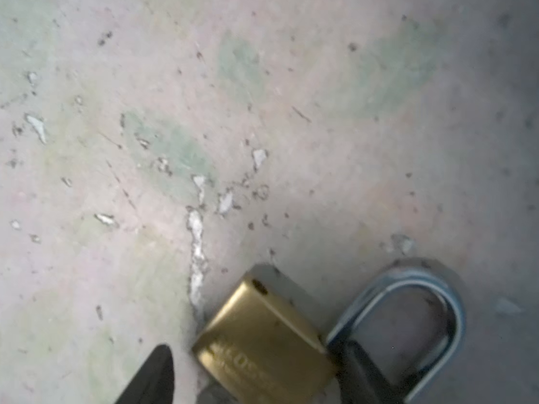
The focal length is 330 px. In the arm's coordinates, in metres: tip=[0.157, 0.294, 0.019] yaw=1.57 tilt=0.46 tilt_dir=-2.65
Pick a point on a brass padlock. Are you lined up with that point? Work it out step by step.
Brass padlock: at (263, 353)
Spot straight below the gripper: (247, 361)
Error right in the image ≈ 0.005 m
Error up in the image ≈ 0.004 m
Image right, in the arm's axes = (cos(yaw), sin(yaw)) = (cos(1.57), sin(1.57)) = (0.001, 1.000)
Image up, in the arm's axes = (-sin(yaw), cos(yaw)) = (-1.000, 0.001)
Move = error right × image right + error up × image up = 0.005 × (0.001, 1.000) + 0.004 × (-1.000, 0.001) = (-0.004, 0.005) m
Goal = tip + move = (0.157, 0.294) + (-0.004, 0.005) = (0.153, 0.299) m
Distance to move = √((-0.004)² + 0.005²) = 0.006 m
Lined up (within 0.02 m)? 0.006 < 0.02, so yes
